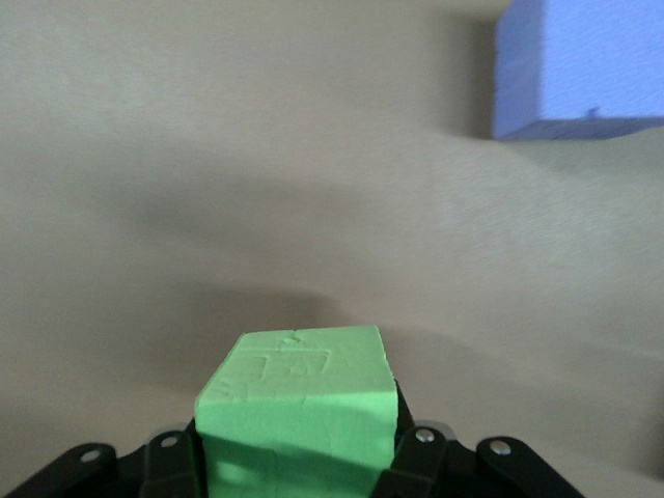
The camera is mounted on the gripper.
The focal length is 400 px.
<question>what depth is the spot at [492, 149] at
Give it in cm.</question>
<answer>20.8 centimeters</answer>
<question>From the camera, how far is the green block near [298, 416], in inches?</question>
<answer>4.5 inches</answer>
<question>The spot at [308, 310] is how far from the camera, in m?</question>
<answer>0.225 meters</answer>
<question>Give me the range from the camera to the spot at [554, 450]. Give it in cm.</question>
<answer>22.6 centimeters</answer>
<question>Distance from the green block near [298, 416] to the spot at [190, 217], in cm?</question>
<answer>14.6 centimeters</answer>
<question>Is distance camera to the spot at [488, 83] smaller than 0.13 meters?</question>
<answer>no</answer>
